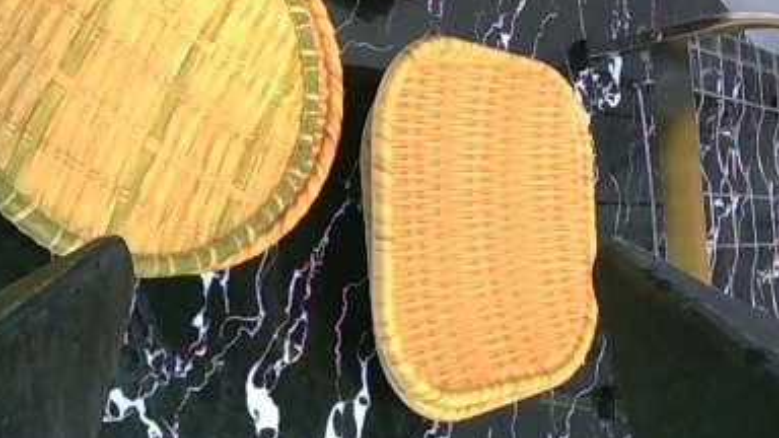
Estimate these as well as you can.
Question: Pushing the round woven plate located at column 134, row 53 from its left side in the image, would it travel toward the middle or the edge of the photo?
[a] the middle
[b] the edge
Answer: a

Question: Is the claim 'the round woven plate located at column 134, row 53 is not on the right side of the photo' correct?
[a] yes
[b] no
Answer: a

